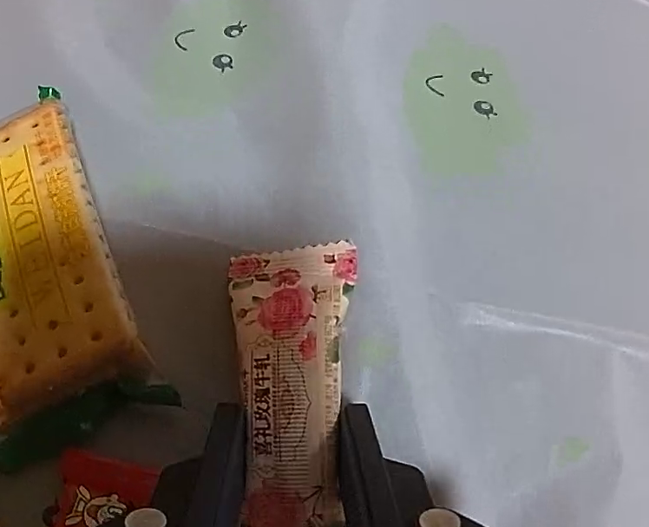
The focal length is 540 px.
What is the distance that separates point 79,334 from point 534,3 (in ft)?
0.67

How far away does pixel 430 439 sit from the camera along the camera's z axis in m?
0.12

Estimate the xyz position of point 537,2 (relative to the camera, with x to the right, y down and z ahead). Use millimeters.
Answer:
(89, -108, 189)

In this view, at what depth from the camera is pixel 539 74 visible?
17.3 cm

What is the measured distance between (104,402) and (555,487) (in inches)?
4.41

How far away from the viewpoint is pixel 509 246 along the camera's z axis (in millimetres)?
144

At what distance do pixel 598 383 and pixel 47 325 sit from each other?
14.1cm

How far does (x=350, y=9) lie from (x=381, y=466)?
0.510 ft

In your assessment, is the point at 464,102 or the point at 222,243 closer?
the point at 222,243

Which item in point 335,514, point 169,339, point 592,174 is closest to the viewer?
point 335,514

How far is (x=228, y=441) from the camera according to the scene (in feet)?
0.32

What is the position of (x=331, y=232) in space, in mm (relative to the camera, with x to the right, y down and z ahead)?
(2, -8, 142)

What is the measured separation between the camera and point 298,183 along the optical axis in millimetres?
148

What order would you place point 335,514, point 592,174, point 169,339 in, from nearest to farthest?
point 335,514 → point 169,339 → point 592,174

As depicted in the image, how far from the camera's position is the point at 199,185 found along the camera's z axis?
14.8cm

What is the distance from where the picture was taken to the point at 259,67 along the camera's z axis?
6.57 inches

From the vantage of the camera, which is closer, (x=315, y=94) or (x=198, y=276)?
(x=198, y=276)

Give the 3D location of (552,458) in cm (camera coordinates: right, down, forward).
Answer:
(5.7, 4.8, 11.8)

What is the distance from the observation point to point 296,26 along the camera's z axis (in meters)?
0.17

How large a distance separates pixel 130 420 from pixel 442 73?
14.4 centimetres

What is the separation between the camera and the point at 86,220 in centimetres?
12.5

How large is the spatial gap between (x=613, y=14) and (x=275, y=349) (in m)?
0.20

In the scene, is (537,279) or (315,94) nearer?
(537,279)
